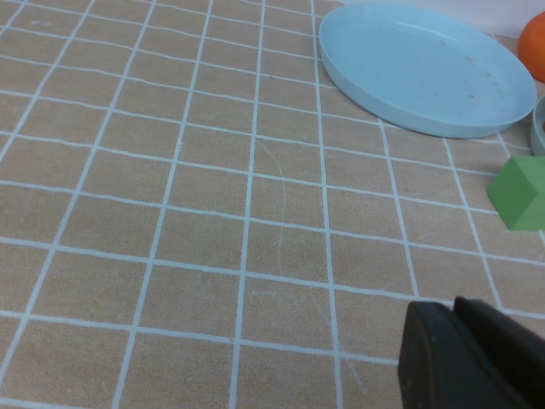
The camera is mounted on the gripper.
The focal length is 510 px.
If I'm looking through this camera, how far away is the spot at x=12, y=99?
Looks like 32.2 centimeters.
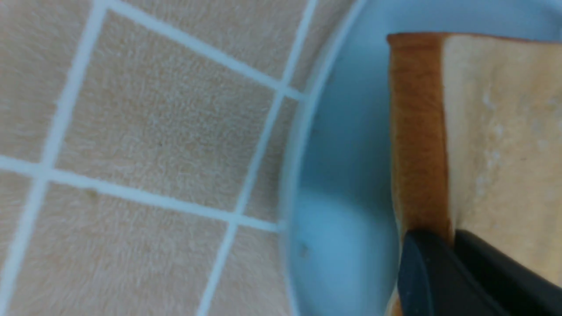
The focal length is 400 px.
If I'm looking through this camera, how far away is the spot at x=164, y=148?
Looks like 10.3 centimeters.
